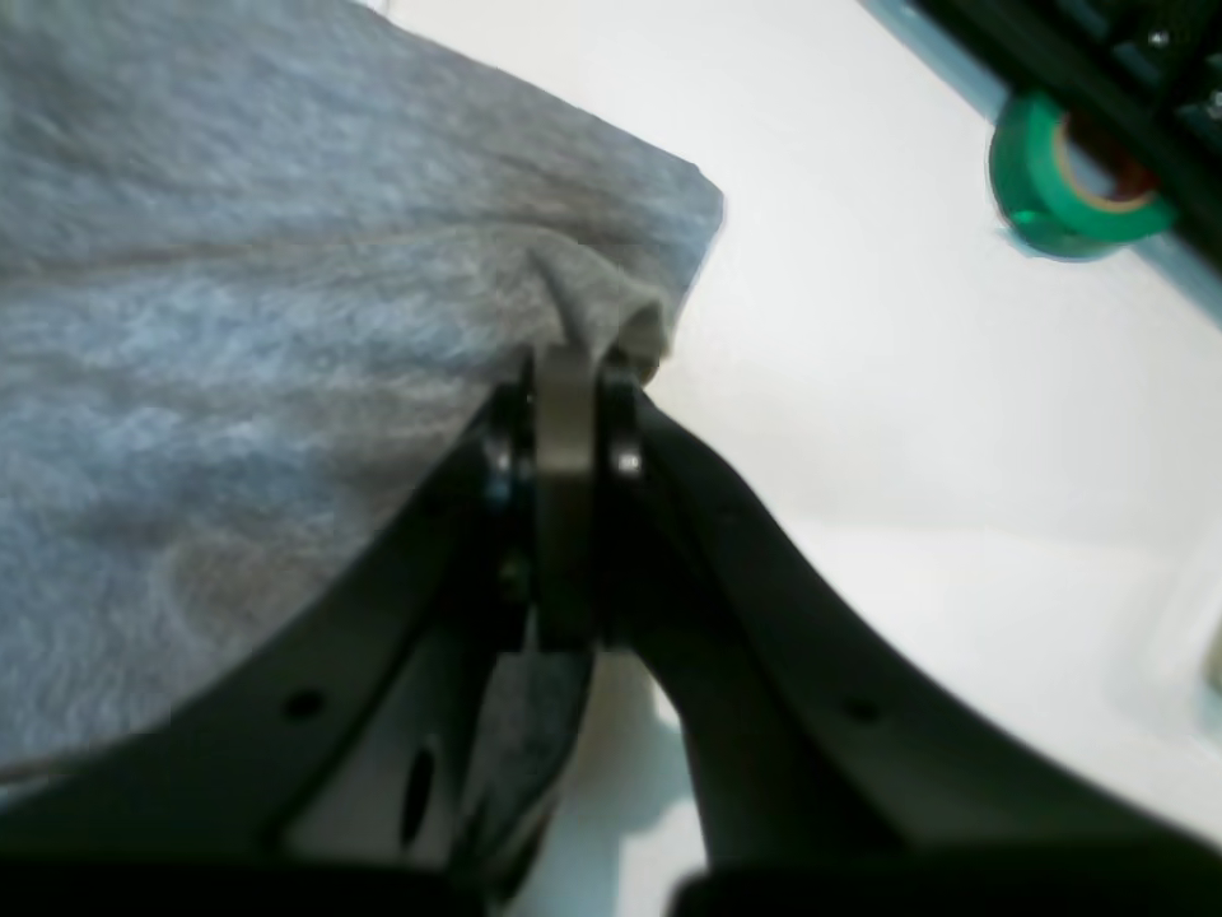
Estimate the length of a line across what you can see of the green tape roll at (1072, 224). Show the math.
True size ≈ 4.7 cm
Edges: (994, 138), (1132, 241)
Apparent size = √((1132 - 994)² + (241 - 138)²) = 172 px
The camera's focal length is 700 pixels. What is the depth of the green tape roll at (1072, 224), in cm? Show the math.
Distance from the camera = focal length × true size / apparent size = 700 × 4.7 / 172 = 19.1 cm
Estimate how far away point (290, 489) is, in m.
0.146
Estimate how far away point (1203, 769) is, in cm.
21.5
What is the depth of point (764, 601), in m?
0.070
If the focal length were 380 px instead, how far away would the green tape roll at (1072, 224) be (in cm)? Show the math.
Distance from the camera = focal length × true size / apparent size = 380 × 4.7 / 172 = 10.4 cm
